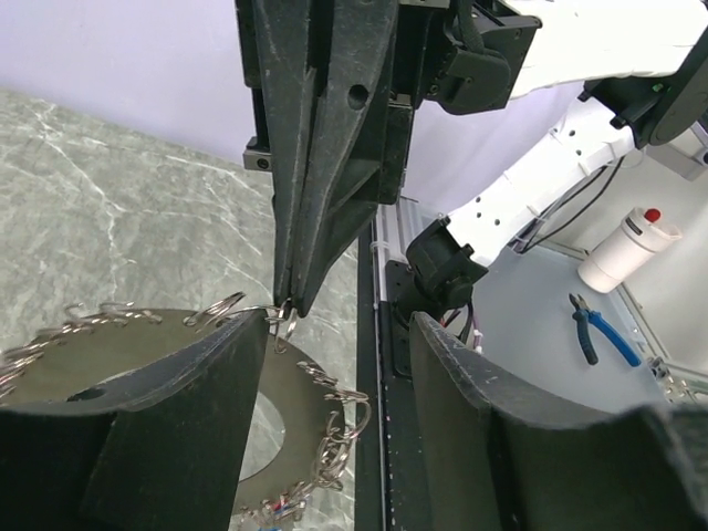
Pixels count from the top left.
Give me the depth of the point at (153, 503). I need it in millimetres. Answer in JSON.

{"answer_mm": 71}

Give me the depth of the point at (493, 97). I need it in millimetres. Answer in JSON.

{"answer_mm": 273}

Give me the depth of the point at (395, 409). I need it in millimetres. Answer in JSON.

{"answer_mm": 488}

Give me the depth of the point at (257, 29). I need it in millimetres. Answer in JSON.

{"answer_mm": 149}

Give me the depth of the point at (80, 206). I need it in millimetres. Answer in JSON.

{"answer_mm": 522}

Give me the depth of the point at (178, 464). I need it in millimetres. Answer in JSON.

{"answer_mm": 79}

